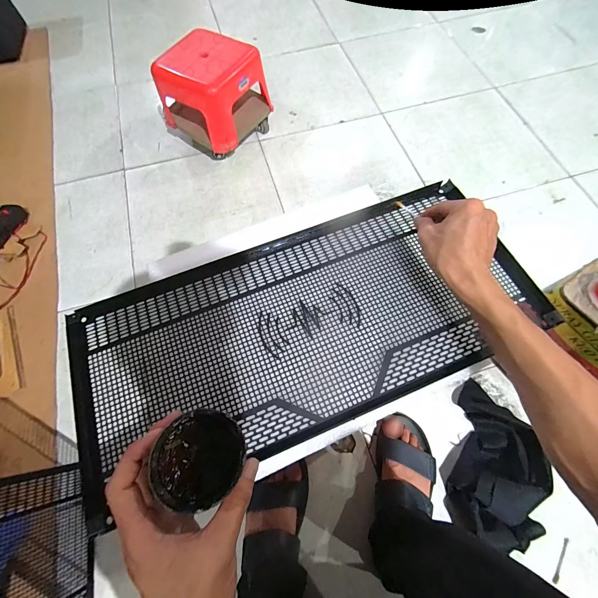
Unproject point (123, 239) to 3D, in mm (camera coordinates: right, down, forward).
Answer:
(-453, -154, 753)

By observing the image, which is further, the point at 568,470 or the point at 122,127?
the point at 122,127

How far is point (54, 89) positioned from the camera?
0.949m

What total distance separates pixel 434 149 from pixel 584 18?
85.1cm

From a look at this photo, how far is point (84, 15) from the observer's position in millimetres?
1117

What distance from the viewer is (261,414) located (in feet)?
1.042

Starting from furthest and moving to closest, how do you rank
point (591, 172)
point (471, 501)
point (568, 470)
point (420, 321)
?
point (591, 172) > point (471, 501) > point (420, 321) > point (568, 470)

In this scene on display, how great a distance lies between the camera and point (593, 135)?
0.858 metres

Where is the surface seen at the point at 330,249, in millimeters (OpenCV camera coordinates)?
(43, -68, 395)

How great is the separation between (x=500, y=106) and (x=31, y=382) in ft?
4.726

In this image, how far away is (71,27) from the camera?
1.077 meters

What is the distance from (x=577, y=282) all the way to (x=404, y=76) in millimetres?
885

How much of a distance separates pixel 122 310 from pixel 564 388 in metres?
0.467

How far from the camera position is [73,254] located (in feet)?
2.402

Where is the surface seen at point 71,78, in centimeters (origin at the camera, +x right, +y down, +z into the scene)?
(-75.6, -73.4, 97.2)

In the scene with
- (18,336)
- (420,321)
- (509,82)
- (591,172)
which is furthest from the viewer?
(509,82)

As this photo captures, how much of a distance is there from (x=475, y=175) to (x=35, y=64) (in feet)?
4.770

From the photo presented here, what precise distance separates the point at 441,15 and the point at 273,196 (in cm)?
101.4

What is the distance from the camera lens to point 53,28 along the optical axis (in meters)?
1.068

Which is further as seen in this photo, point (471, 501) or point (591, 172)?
point (591, 172)

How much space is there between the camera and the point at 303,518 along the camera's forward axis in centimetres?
51.7

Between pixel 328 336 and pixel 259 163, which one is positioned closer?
pixel 328 336

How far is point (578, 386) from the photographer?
246 mm
